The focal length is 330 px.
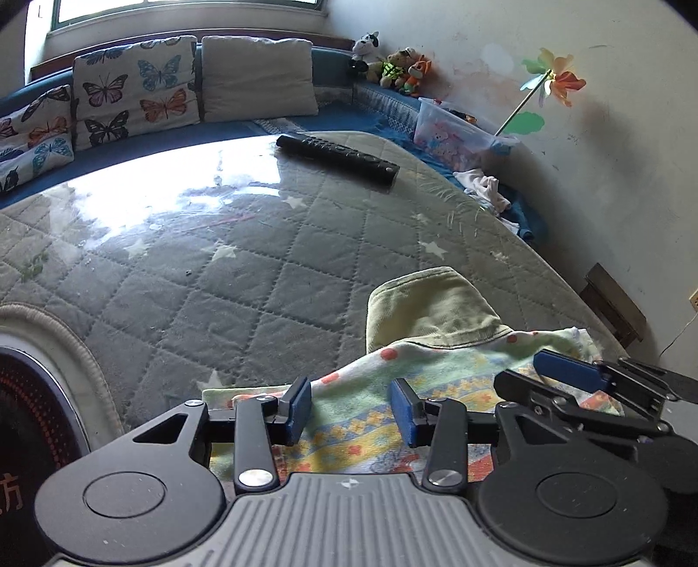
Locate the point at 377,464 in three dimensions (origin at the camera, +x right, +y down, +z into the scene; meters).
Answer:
(0.012, 0.075, 0.141)

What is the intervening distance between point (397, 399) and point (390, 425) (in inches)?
1.16

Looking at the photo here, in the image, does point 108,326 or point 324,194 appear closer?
point 108,326

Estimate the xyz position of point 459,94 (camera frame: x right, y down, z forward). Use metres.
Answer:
(0.563, -1.115, 1.377)

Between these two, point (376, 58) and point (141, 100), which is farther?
point (376, 58)

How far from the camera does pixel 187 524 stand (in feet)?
0.134

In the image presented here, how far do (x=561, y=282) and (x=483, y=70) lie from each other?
4.892 feet

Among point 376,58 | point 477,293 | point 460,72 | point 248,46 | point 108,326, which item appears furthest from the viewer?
point 376,58

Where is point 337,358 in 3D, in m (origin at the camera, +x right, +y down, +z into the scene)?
(-0.009, 0.033, 0.205)

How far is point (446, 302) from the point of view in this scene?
232mm

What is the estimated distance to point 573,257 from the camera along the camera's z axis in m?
1.220

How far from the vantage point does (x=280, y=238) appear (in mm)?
269

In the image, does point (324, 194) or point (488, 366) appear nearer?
point (488, 366)

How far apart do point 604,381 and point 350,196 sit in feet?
0.983

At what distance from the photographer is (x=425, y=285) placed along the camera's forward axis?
0.236 meters

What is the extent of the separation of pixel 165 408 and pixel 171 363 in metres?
0.030

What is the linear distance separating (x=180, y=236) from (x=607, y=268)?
1.531 meters

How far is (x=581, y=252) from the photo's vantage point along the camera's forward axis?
1.180 metres

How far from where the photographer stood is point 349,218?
313mm

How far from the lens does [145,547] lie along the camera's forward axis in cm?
3.3

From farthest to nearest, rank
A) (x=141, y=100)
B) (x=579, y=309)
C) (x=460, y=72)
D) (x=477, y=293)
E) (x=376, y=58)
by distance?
(x=376, y=58), (x=460, y=72), (x=141, y=100), (x=579, y=309), (x=477, y=293)

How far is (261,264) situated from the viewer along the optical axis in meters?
0.244

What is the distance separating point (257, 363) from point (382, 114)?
5.826 feet
